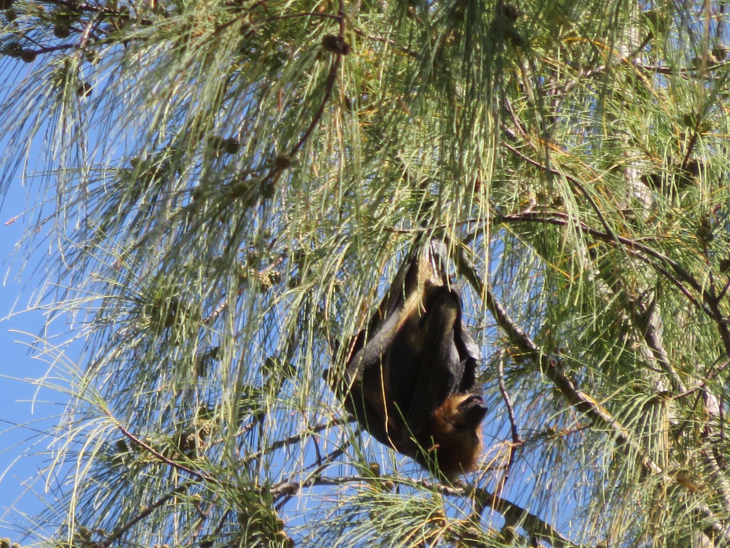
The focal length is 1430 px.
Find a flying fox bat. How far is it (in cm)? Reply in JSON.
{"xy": [419, 369], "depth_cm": 155.0}
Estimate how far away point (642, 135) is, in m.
1.487
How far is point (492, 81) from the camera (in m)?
1.134
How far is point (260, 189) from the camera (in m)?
1.136
